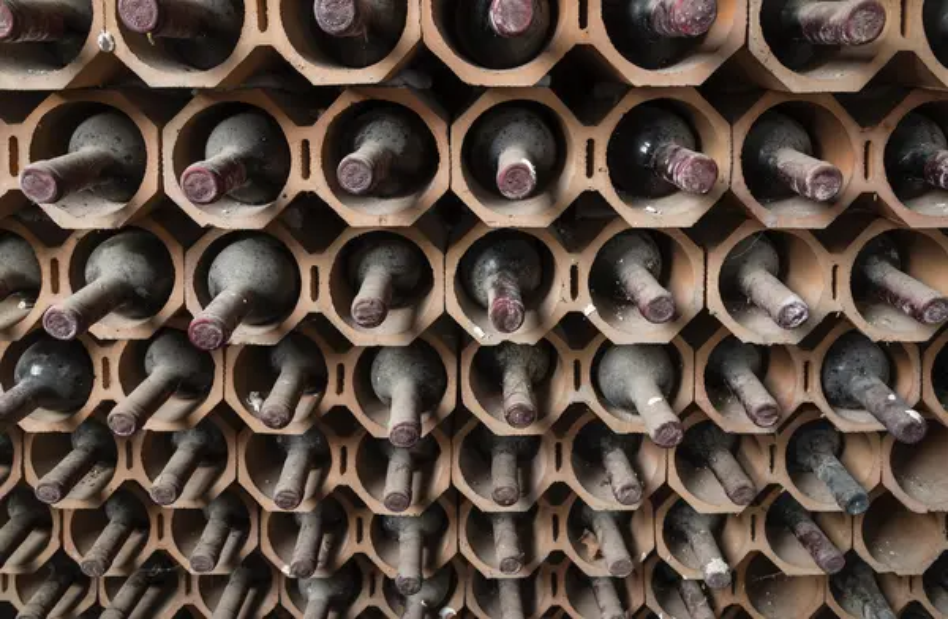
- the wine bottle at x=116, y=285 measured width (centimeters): 6.4
